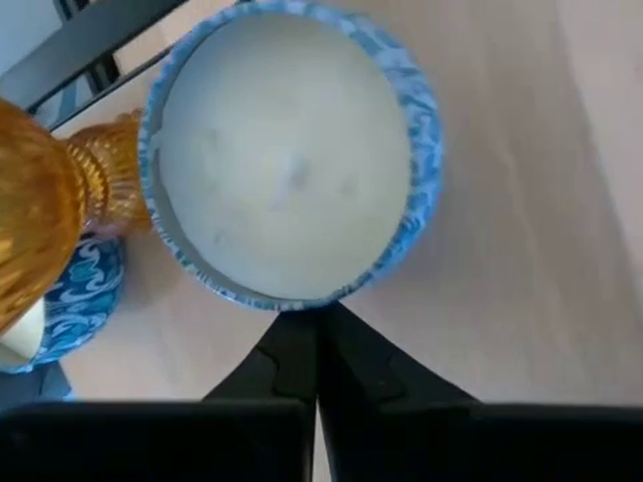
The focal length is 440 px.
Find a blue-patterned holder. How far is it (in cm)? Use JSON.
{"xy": [389, 54], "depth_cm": 7.5}
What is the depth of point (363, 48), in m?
0.076
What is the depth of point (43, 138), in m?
0.087
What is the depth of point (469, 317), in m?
0.108
